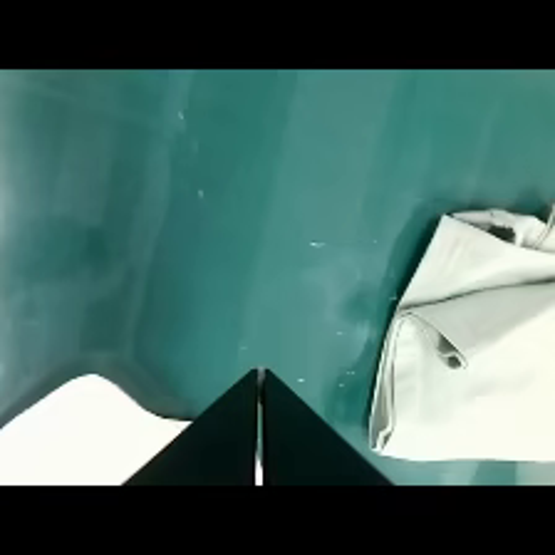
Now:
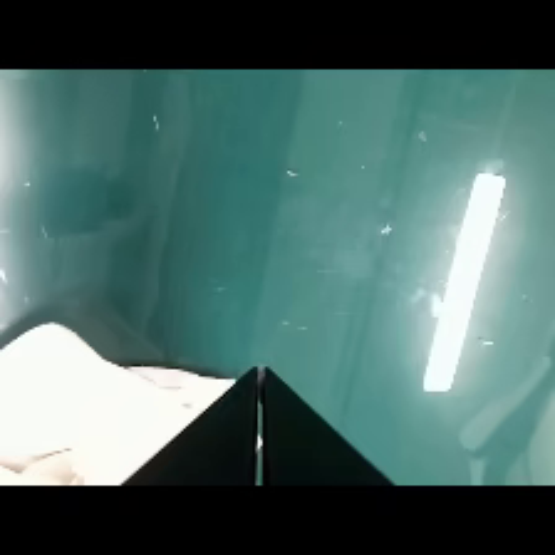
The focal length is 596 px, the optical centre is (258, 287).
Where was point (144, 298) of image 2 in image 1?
[173, 352]
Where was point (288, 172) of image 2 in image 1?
[309, 239]
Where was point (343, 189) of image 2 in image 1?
[356, 256]
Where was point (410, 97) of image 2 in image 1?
[417, 177]
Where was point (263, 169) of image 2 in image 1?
[287, 236]
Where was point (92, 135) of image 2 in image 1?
[138, 199]
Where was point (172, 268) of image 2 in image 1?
[200, 324]
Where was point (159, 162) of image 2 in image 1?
[195, 226]
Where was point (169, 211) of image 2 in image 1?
[201, 271]
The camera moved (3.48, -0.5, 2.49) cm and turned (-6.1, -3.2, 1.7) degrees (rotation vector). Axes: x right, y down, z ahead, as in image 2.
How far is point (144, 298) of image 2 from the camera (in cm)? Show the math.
In image 1: (173, 352)
Lens distortion: small
Without the rotation = (173, 352) rotated by (6.1, 3.2, -1.7) degrees = (208, 290)
Parallax in x = 208 − 144 = 64 px
Pixels from centre = 208 − 258 = -50 px
Depth = (focal length × move right − pixels from centre × move ahead) ÷ parallax = (596 × 3.48 − (-50) × 2.49) ÷ 64 = (2074.08 − (-124.5)) ÷ 64 = 2198.58 ÷ 64 = 34.4 cm
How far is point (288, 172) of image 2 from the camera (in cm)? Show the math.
In image 1: (309, 239)
Lens distortion: small
Without the rotation = (309, 239) rotated by (6.1, 3.2, -1.7) degrees = (341, 172)
Parallax in x = 341 − 288 = 53 px
Pixels from centre = 341 − 258 = 83 px
Depth = (focal length × move right − pixels from centre × move ahead) ÷ parallax = (596 × 3.48 − 83 × 2.49) ÷ 53 = (2074.08 − 206.67) ÷ 53 = 1867.41 ÷ 53 = 35.2 cm
